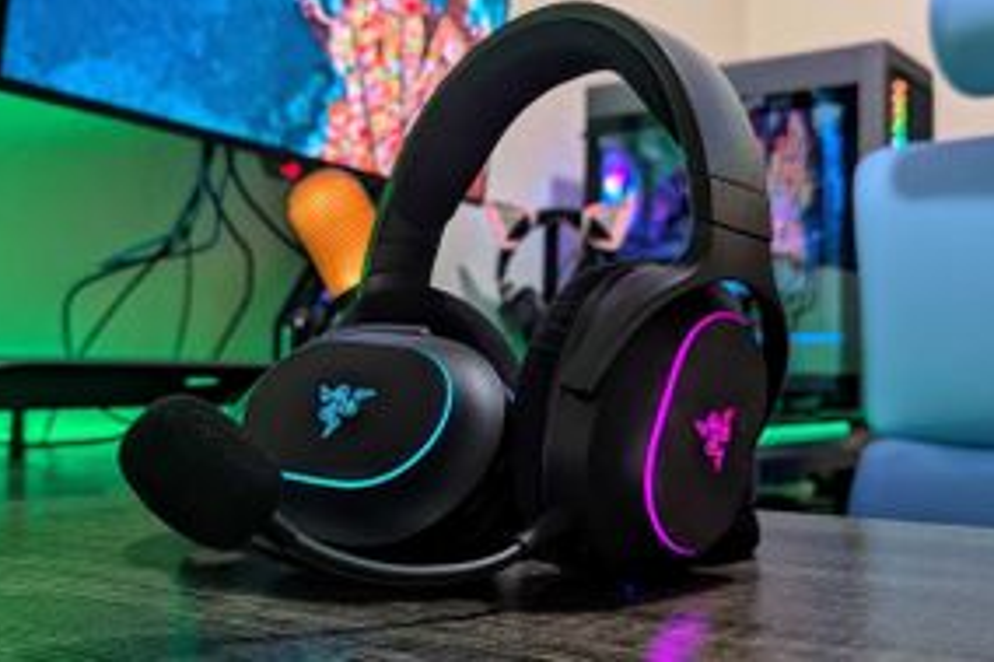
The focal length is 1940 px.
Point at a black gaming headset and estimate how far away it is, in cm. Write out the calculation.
Position in the image: (456, 390)
Endpoints: (211, 544), (757, 180)
Apparent size = √((757 − 211)² + (544 − 180)²) = 656 px
Real size ≈ 21.8 cm
Distance from the camera = focal length × real size ÷ apparent size = 1940 × 21.8 ÷ 656 = 64.5 cm
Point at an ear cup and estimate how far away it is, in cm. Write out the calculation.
Position in the image: (666, 436)
Endpoints: (603, 565), (729, 299)
Apparent size = √((729 − 603)² + (565 − 299)²) = 294 px
Real size ≈ 9.5 cm
Distance from the camera = focal length × real size ÷ apparent size = 1940 × 9.5 ÷ 294 = 62.7 cm
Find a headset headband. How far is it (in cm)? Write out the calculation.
Position in the image: (530, 78)
Endpoints: (400, 155), (740, 106)
Apparent size = √((740 − 400)² + (155 − 106)²) = 344 px
Real size ≈ 12.2 cm
Distance from the camera = focal length × real size ÷ apparent size = 1940 × 12.2 ÷ 344 = 68.8 cm
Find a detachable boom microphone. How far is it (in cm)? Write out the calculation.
Position in the image: (246, 499)
Endpoints: (120, 446), (488, 576)
Apparent size = √((488 − 120)² + (576 − 446)²) = 390 px
Real size ≈ 11.5 cm
Distance from the camera = focal length × real size ÷ apparent size = 1940 × 11.5 ÷ 390 = 57.2 cm
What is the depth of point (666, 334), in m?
0.633
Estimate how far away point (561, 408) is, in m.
0.619
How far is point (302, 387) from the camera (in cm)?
67.8
